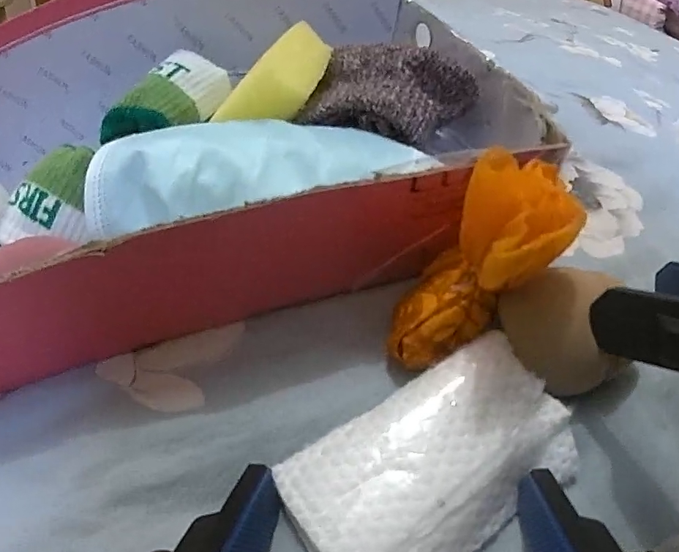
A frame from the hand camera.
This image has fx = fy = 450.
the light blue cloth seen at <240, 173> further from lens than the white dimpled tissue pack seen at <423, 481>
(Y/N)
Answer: Y
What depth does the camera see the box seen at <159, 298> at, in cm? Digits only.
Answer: 12.1
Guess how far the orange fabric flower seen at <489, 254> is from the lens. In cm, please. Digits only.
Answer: 10.1
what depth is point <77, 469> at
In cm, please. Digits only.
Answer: 10.7
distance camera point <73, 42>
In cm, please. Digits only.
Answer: 18.6
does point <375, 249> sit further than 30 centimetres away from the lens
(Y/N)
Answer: N
